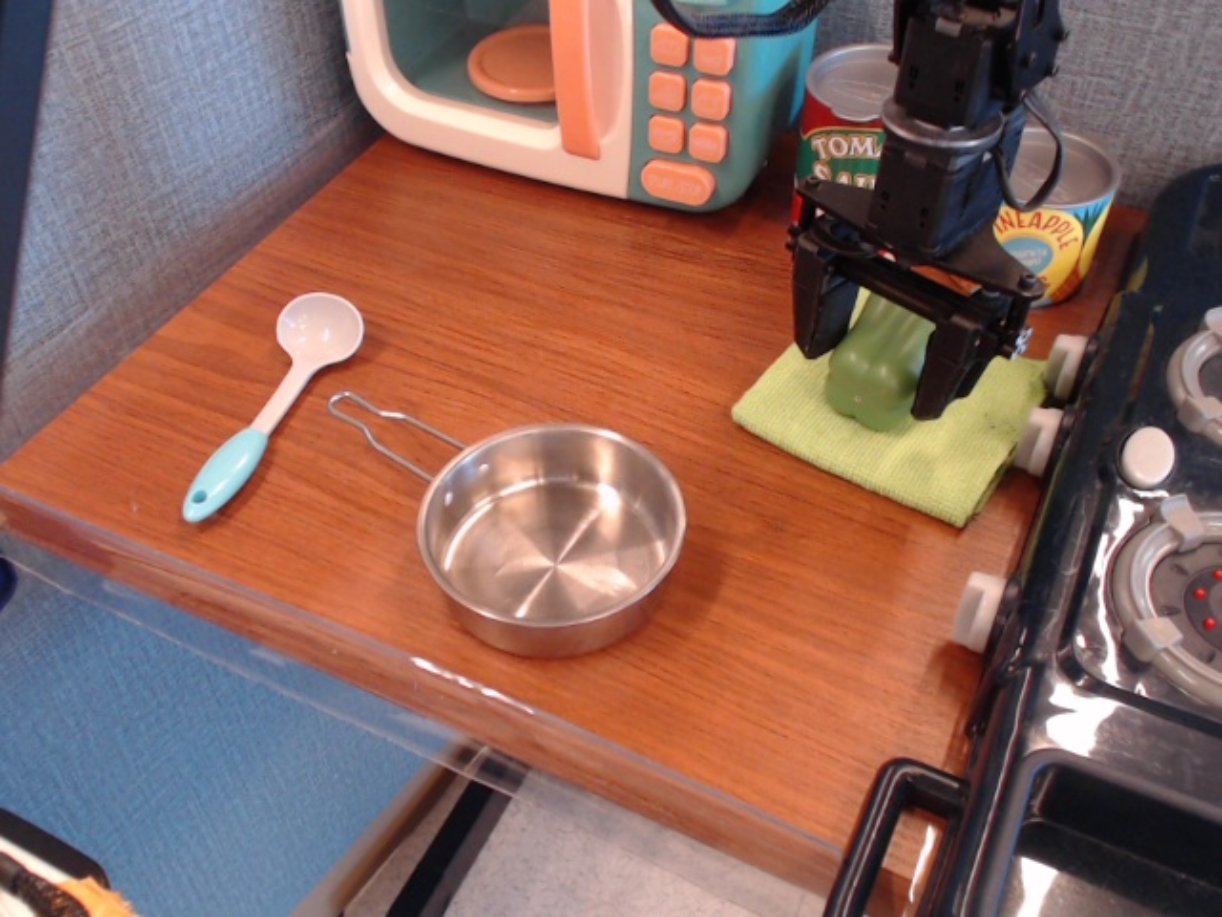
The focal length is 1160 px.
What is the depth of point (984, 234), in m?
0.420
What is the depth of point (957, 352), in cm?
41.3
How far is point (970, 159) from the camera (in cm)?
38.9
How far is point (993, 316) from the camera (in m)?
0.408
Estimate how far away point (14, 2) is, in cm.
13.3
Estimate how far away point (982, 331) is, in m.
0.407
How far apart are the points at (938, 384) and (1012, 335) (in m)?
0.034
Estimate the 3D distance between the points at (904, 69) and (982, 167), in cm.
4.7
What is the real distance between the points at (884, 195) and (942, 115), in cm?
3.8
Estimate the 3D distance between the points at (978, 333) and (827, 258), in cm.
6.5
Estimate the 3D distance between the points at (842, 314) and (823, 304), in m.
0.020
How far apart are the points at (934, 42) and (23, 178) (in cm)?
29.9
